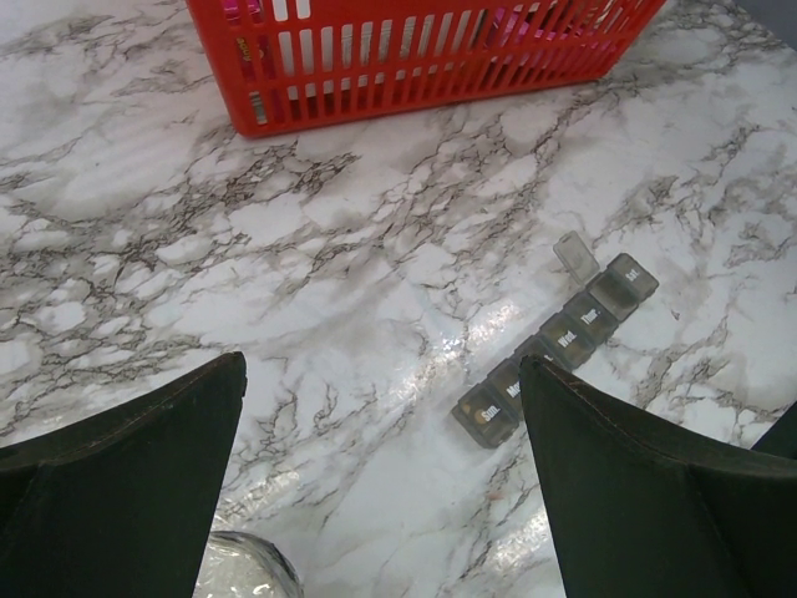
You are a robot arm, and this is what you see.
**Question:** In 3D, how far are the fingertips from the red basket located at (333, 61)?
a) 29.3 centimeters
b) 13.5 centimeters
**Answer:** a

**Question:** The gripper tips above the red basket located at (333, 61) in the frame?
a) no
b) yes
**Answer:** a

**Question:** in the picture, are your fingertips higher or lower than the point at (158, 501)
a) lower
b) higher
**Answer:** b

